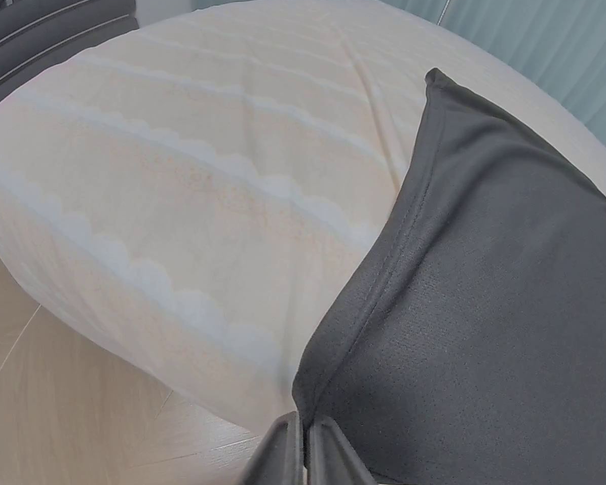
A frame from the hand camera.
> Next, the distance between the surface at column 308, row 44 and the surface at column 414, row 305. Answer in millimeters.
363 mm
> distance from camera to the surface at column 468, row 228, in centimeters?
14.7 cm
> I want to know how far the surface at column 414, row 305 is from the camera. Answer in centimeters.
11.6 cm
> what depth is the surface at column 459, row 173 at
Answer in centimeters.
16.9 cm
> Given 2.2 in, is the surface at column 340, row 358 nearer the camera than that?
No
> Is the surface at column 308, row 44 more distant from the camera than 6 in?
Yes
